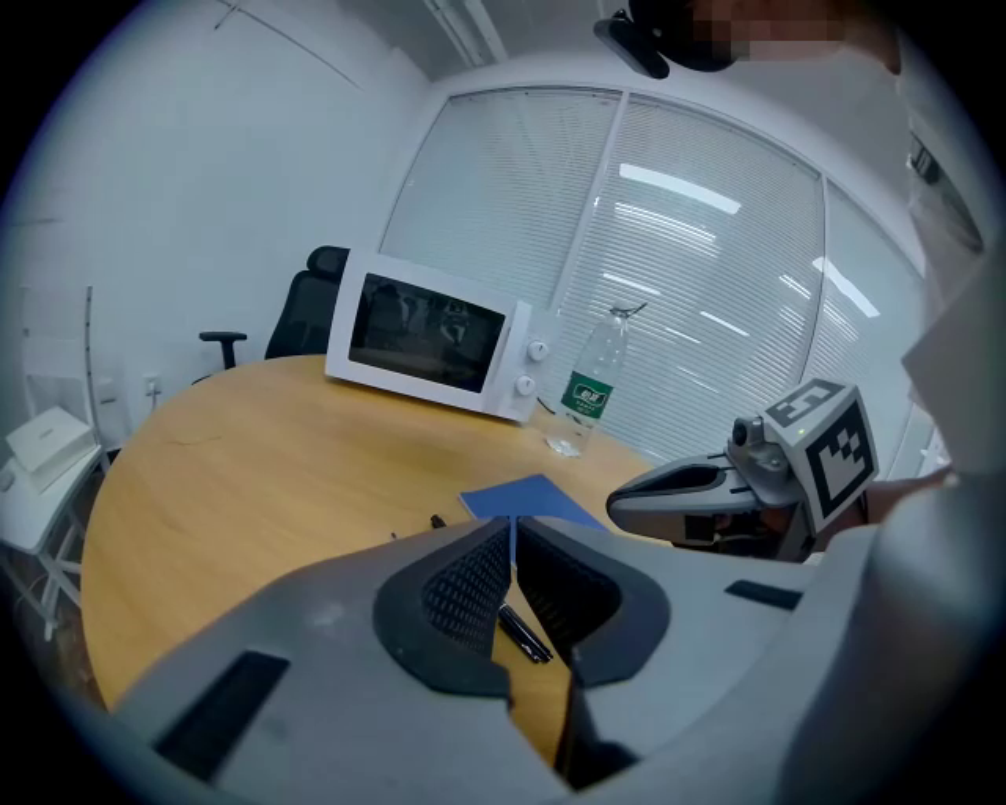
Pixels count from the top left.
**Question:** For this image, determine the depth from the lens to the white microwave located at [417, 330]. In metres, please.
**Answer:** 0.409 m.

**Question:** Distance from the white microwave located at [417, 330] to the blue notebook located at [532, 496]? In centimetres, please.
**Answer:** 34.1 cm.

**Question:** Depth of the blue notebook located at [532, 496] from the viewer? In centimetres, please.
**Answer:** 29.8 cm.

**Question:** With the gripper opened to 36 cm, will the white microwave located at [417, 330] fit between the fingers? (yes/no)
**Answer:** Yes.

